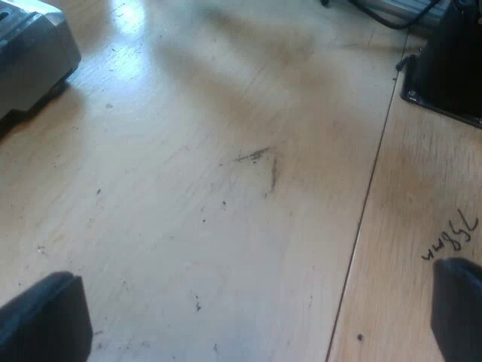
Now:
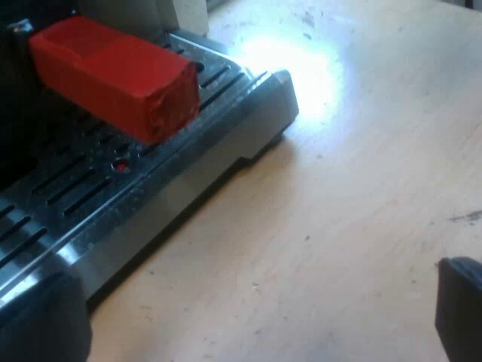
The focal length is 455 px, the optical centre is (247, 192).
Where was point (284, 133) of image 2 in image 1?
[67, 81]
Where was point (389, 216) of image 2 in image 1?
[181, 161]
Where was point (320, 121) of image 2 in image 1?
[109, 68]
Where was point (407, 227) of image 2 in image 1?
[198, 170]
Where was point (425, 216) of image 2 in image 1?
[214, 159]
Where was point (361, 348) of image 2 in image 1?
[155, 290]
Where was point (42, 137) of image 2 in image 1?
out of view
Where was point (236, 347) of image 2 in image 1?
hidden
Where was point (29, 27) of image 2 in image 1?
out of view
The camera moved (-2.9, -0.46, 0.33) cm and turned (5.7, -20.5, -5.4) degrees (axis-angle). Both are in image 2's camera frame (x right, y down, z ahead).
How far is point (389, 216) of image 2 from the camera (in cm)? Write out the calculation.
Same point in image 1: (181, 161)
Lens distortion: small
Corrected for the turn = (181, 161) rotated by (-5.7, 20.5, 5.4) degrees = (347, 208)
Shift in x = 347 − 389 = -42 px
Pixels from centre = 347 − 247 = 100 px
Depth = (focal length × move right − pixels from centre × move ahead) / shift = (455 × (-2.9) − 100 × 0.33) / (-42) = (-1319.5 − 33) / (-42) = -1352.5 / (-42) = 32.2 cm
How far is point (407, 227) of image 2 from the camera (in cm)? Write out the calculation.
Same point in image 1: (198, 170)
Lens distortion: small
Corrected for the turn = (198, 170) rotated by (-5.7, 20.5, 5.4) degrees = (364, 219)
Shift in x = 364 − 407 = -43 px
Pixels from centre = 364 − 247 = 117 px
Depth = (focal length × move right − pixels from centre × move ahead) / shift = (455 × (-2.9) − 117 × 0.33) / (-43) = (-1319.5 − 38.61) / (-43) = -1358.11 / (-43) = 31.6 cm
